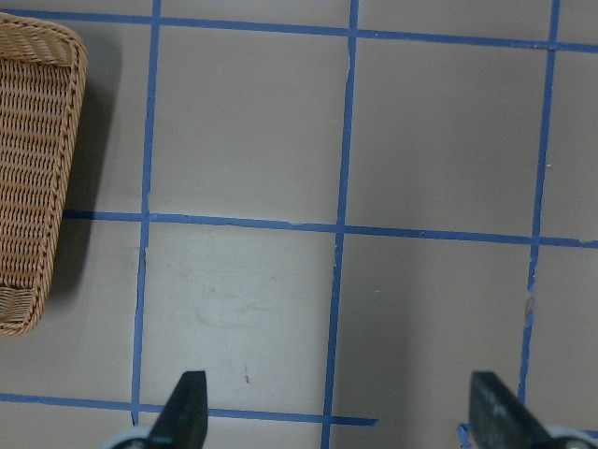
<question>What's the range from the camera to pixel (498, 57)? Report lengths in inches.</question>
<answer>It's roughly 20.8 in from the lens.</answer>
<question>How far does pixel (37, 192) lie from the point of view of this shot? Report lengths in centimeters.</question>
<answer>Its depth is about 52.9 cm.</answer>
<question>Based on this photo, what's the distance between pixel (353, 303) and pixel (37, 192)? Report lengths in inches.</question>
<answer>~16.2 in</answer>
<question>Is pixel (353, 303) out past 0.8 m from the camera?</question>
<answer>no</answer>
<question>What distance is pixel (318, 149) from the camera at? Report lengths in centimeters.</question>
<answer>Around 53.3 cm.</answer>
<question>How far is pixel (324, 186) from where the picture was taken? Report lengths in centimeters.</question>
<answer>It's about 53.4 cm away.</answer>
